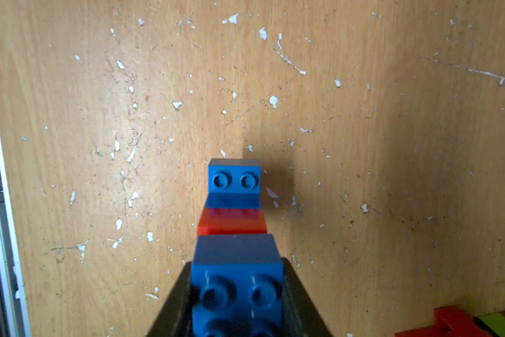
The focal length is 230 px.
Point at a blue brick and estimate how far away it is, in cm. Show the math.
Location: (237, 271)
Opposite edges: (199, 292), (280, 290)
Span in the image = sqrt((280 - 199)^2 + (292 - 290)^2) = 81 px
Physical span ≈ 2.6 cm
Depth = focal length * physical span / span in the image = 230 * 2.6 / 81 = 7.4 cm
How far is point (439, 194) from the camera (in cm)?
19.4
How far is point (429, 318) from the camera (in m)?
0.212
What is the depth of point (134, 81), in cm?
18.6
